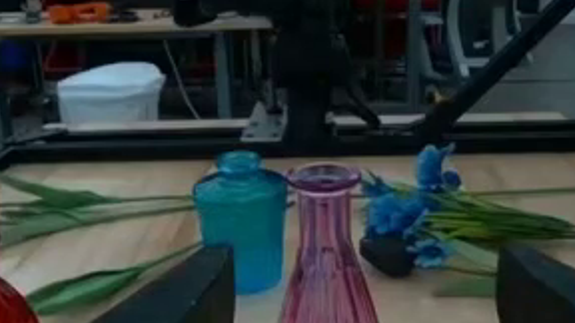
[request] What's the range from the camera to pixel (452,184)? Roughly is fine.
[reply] About 52 centimeters.
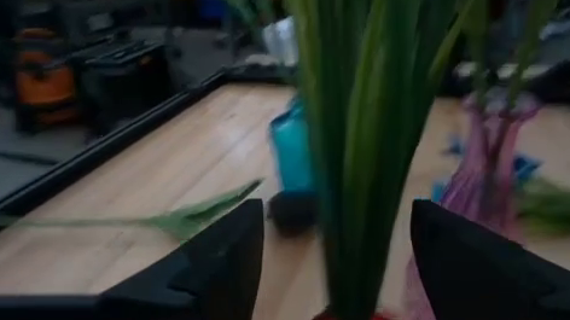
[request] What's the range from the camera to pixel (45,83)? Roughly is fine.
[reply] About 249 centimeters.
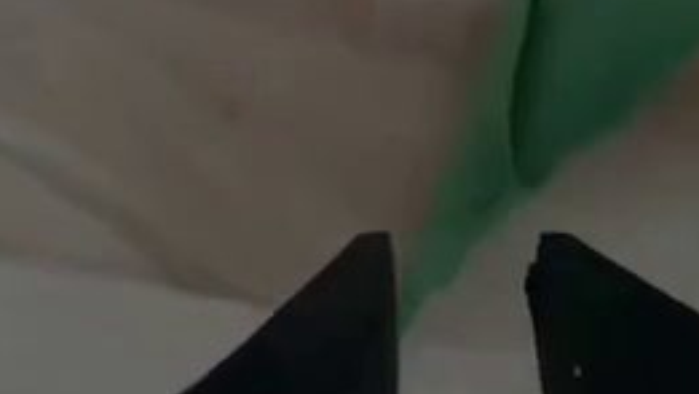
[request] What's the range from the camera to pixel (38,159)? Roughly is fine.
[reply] About 14 centimeters.
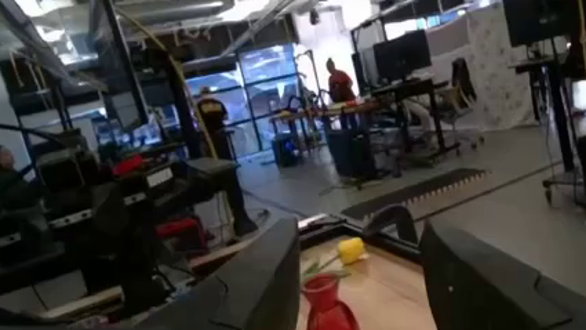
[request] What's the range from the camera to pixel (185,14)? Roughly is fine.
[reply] About 530 centimeters.
